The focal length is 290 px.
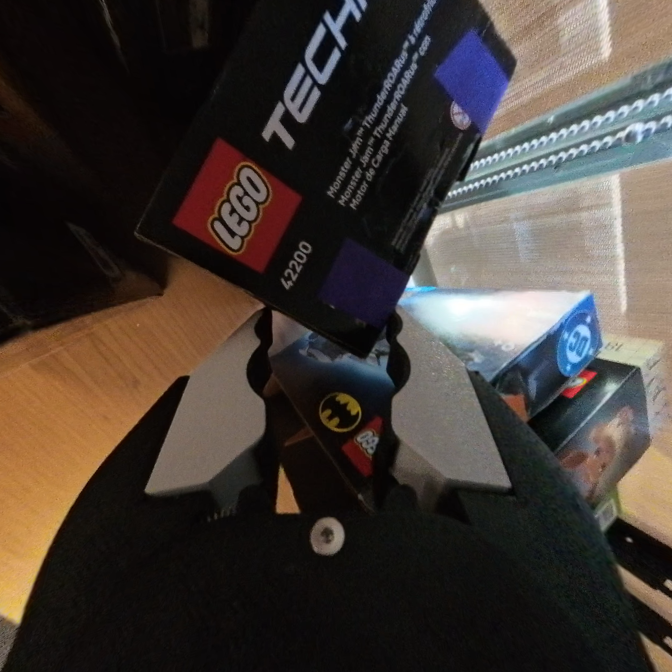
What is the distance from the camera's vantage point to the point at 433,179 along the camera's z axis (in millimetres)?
115

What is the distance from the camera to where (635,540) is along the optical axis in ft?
1.15

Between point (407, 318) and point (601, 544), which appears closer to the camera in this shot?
point (601, 544)

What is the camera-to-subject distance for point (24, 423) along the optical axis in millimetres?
281

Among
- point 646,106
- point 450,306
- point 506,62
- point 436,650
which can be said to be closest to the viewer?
point 436,650

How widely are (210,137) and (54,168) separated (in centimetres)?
17.9

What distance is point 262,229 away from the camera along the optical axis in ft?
0.31

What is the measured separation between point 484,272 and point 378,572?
347 mm

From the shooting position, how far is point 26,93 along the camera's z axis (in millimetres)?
146

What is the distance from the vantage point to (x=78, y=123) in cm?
24.7

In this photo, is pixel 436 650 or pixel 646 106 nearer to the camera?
pixel 436 650

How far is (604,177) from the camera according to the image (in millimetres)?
205

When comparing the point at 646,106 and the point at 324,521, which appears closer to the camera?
the point at 324,521

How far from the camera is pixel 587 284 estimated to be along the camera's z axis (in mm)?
252

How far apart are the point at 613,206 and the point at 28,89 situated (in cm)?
38.0

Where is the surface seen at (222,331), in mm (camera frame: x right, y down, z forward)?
(-137, -7, 344)

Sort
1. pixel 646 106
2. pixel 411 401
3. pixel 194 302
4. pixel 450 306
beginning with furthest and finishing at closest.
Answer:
pixel 194 302
pixel 450 306
pixel 646 106
pixel 411 401

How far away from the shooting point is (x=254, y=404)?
0.08m

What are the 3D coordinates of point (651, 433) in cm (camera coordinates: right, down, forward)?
(22.0, 6.8, 20.9)

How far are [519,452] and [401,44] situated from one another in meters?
0.13

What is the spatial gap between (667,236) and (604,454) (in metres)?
0.15

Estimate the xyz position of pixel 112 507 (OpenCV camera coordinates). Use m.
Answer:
(-0.045, 0.034, 0.058)

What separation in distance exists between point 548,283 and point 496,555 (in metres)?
0.30
